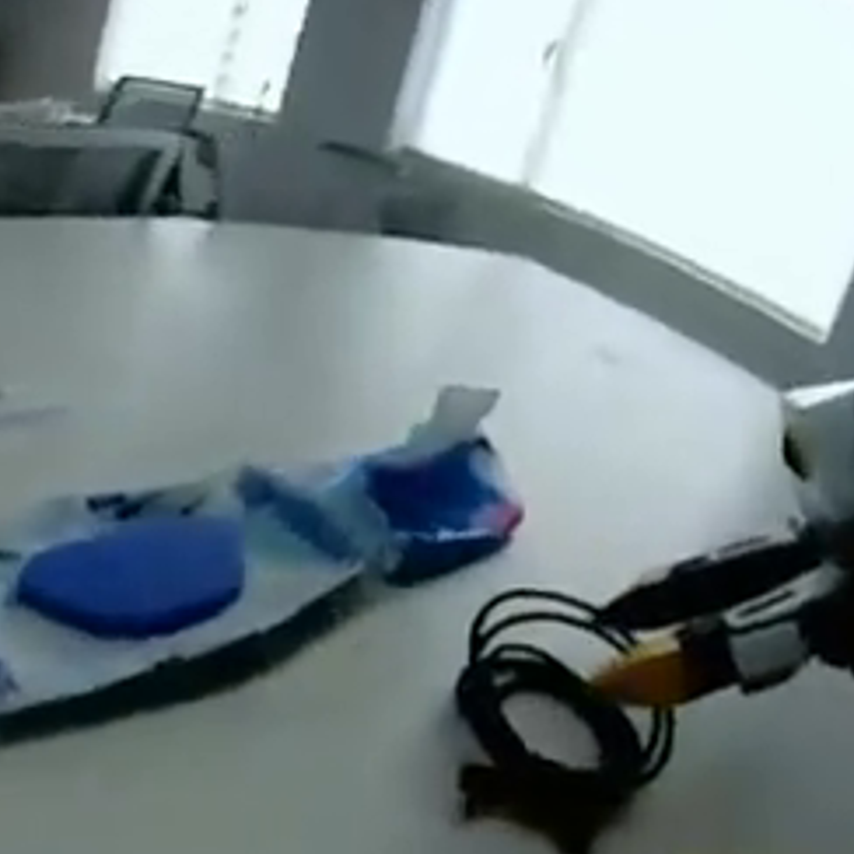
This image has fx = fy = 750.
1. What length does the blue lid have?
10.2 cm
